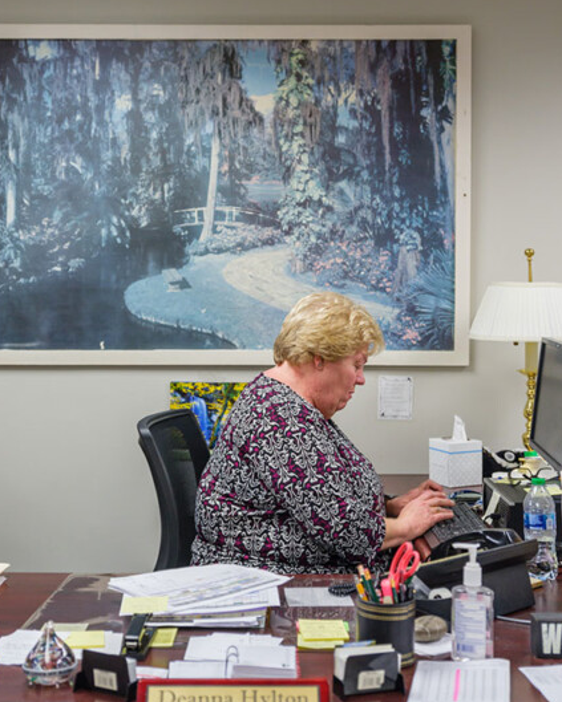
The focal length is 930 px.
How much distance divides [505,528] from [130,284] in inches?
66.1

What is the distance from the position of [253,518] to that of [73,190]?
1.70 m

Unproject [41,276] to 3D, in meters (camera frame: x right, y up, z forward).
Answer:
(-0.86, 0.27, 3.33)

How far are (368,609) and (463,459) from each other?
1.50 meters

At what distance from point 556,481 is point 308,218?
4.21 feet

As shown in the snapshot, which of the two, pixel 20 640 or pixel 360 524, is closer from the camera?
pixel 20 640

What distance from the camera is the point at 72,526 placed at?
3408 mm

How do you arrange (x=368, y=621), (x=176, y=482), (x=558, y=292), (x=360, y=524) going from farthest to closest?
(x=558, y=292), (x=176, y=482), (x=360, y=524), (x=368, y=621)

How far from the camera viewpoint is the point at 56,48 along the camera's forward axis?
328cm

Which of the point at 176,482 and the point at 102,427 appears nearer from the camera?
the point at 176,482

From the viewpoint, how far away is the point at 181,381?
3.37 m

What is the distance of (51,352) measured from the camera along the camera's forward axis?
3338mm

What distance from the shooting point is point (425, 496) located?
2441 mm

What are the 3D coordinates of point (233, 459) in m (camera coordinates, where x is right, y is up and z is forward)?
(-0.11, -0.24, 2.10)

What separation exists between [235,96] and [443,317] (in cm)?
110

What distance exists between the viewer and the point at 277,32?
10.8 ft

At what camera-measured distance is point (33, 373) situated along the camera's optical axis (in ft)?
11.1

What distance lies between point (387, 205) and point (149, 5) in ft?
3.68

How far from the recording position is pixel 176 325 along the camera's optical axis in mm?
3347

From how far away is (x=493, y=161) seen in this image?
11.0ft

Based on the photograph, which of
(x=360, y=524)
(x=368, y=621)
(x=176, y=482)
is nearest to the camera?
(x=368, y=621)

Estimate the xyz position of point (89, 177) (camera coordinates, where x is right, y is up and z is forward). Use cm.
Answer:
(-69, 63, 331)

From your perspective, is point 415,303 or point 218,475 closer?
point 218,475
